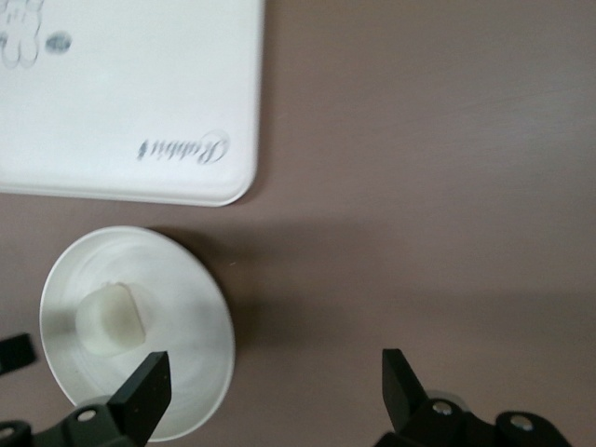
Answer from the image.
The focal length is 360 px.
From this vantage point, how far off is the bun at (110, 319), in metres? 0.315 m.
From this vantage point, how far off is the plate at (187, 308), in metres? 0.313 m.
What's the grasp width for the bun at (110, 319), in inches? 2.3 in.
